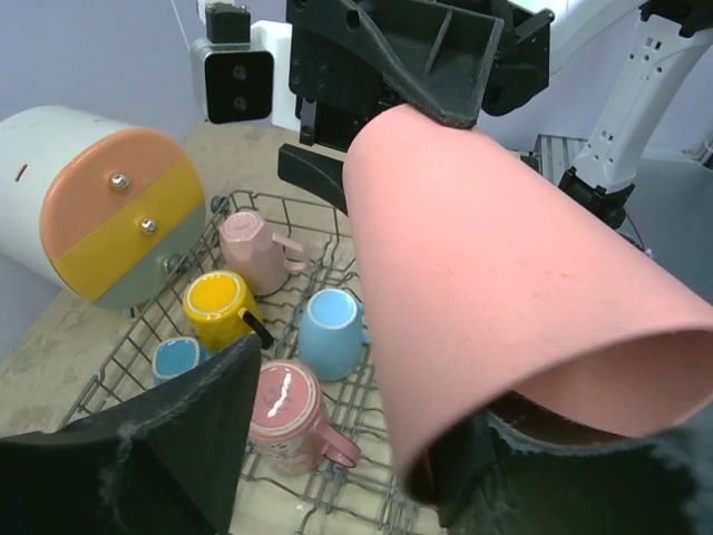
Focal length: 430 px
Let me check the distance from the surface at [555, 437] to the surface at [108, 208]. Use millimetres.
578 mm
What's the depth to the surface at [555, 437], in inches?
2.5 in
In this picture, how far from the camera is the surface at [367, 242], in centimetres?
13.7 cm
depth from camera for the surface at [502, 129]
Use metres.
0.876 m
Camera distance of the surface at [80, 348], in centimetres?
61.5 cm
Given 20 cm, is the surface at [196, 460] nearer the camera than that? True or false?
True
